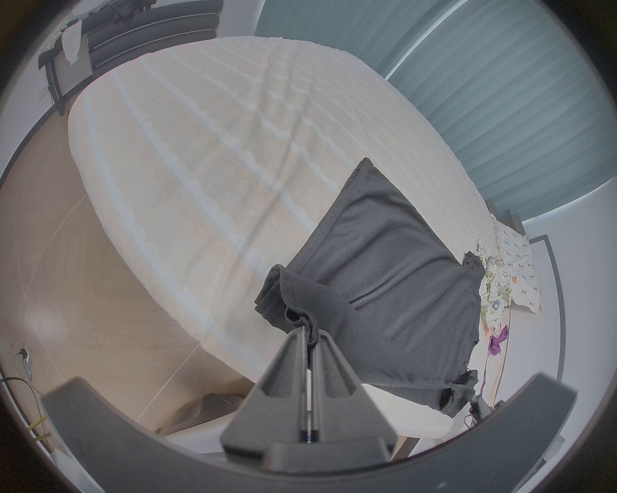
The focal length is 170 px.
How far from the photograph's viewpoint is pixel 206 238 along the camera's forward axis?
0.149 metres

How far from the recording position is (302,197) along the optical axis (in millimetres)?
206

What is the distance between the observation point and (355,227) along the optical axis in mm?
219

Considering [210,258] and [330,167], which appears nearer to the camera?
[210,258]

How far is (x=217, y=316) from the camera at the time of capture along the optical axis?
13.7 centimetres

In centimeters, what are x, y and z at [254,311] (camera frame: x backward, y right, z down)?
(-15.0, -5.1, 6.2)

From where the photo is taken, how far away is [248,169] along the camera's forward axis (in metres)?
0.187

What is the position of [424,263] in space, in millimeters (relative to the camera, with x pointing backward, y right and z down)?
(-267, 213, 31)

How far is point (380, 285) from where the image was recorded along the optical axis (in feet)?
0.698

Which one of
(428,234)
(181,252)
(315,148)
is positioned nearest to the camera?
(181,252)

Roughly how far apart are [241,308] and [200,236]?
0.082m

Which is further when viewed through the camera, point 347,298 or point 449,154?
point 449,154

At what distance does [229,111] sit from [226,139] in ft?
0.221

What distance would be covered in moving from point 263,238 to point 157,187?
0.439ft

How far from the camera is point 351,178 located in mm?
250

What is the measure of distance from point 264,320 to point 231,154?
198mm

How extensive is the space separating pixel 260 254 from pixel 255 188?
0.256 feet

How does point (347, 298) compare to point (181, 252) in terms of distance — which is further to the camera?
point (347, 298)

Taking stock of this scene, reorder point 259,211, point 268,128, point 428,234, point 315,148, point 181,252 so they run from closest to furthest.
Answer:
1. point 181,252
2. point 259,211
3. point 268,128
4. point 315,148
5. point 428,234

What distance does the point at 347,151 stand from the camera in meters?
0.274

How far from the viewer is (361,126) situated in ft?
1.077

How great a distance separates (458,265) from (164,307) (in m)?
0.583

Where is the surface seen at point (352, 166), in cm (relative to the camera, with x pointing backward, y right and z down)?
(-26.6, 7.7, -13.8)
